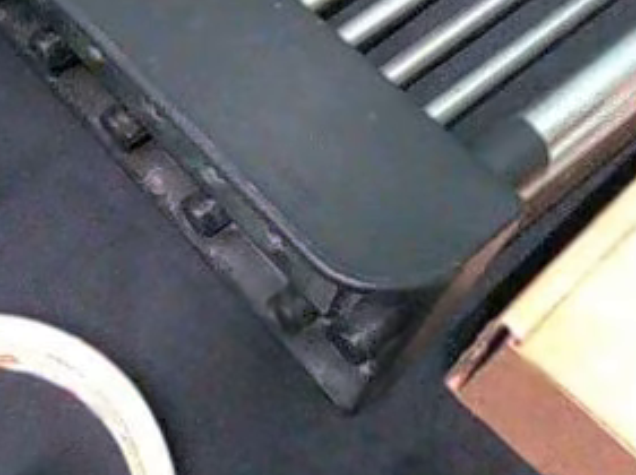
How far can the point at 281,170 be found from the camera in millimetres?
132

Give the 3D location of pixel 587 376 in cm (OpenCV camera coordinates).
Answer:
(6.1, 3.2, 21.9)

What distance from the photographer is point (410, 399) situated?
0.211 meters

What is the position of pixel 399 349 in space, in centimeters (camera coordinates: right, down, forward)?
(1.5, 2.2, 17.6)

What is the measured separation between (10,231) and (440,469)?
118mm

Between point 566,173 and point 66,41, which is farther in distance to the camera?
point 66,41

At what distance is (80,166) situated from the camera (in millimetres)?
229

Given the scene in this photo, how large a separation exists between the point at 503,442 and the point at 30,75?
0.508 ft

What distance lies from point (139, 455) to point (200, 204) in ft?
0.198

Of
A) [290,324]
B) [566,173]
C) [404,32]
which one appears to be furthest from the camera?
[404,32]

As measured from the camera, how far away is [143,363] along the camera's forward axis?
0.676 feet

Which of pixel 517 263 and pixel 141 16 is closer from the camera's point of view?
pixel 141 16

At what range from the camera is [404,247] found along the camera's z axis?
0.420 feet

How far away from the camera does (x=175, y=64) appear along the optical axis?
0.455 feet

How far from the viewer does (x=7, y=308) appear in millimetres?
208

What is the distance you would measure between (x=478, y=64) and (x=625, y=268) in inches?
2.59

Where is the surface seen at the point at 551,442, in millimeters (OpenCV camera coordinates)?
(47, 42, 193)

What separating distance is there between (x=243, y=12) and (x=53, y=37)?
0.103m

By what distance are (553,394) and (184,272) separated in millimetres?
89

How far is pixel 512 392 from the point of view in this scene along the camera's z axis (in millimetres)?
192

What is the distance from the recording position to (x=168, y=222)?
8.84 inches

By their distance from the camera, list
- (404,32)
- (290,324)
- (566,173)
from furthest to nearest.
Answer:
(404,32) > (290,324) > (566,173)
